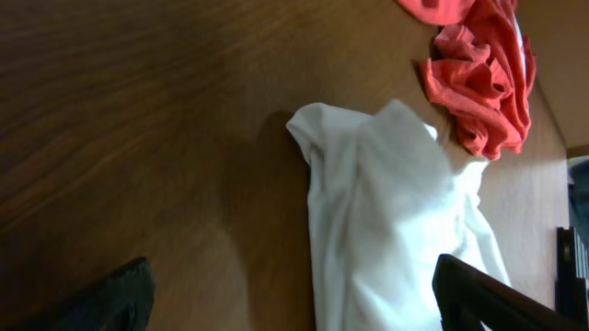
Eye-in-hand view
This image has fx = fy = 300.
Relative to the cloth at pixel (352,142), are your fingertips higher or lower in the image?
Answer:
lower
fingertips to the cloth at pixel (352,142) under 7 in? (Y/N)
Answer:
Y
